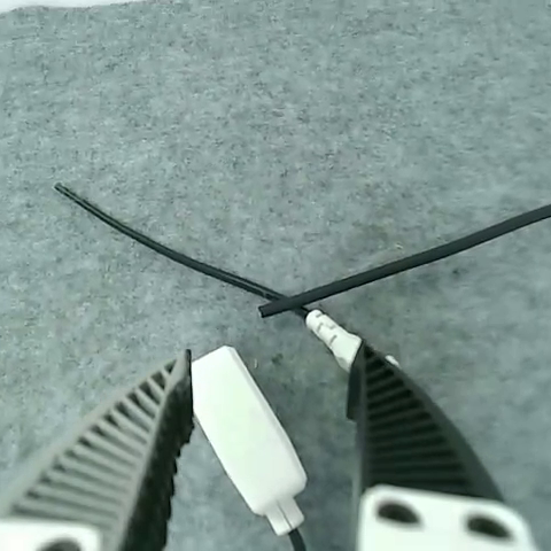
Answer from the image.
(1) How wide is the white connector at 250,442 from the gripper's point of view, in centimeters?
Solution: Best guess: 2.1 centimeters.
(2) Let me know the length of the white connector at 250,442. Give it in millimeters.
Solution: Maybe 58 millimeters.
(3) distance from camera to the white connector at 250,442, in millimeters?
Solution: About 156 millimeters from the camera.
